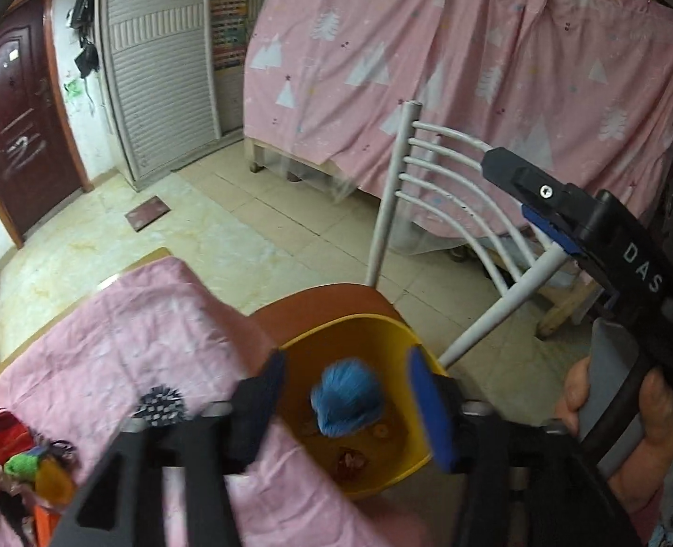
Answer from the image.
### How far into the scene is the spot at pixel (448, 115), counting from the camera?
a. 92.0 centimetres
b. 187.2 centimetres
a

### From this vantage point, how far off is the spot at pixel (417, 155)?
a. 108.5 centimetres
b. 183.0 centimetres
a

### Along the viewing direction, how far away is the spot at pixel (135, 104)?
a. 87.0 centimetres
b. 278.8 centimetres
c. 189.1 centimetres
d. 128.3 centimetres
d

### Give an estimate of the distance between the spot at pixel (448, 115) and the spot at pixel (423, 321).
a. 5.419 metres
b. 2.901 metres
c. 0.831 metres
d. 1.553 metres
c

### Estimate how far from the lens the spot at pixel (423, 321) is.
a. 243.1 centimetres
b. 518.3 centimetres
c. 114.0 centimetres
c

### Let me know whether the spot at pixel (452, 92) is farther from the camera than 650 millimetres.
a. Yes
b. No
a

